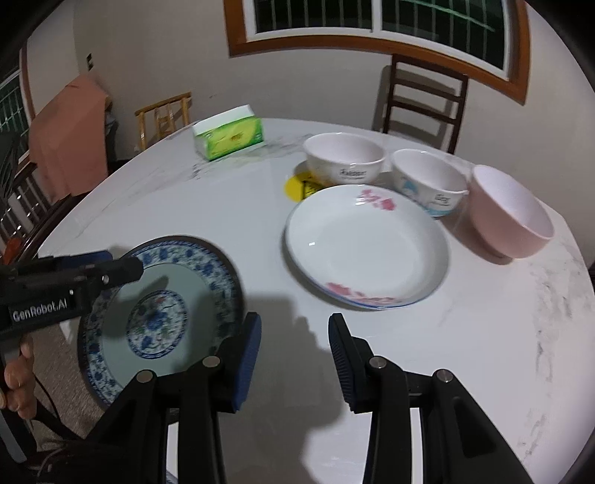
How far back from the lens is the point at (352, 130), in cm? No need to be exact. Digits only.
Answer:
50
How far does the point at (205, 227) lie from the point of view of this shot, in cm? No need to be exact. Digits only.
Answer:
28
Please tell me the depth of the point at (174, 275) as seen from the camera. Use cm. No need to be exact. Digits only.
Answer:
22
Compare the depth of the point at (344, 147) and the point at (300, 379). Which is farther?
Answer:
point at (344, 147)
Give the depth of the point at (172, 134) relative to the camera. Use cm. No need to be exact. Digits only.
Answer:
62
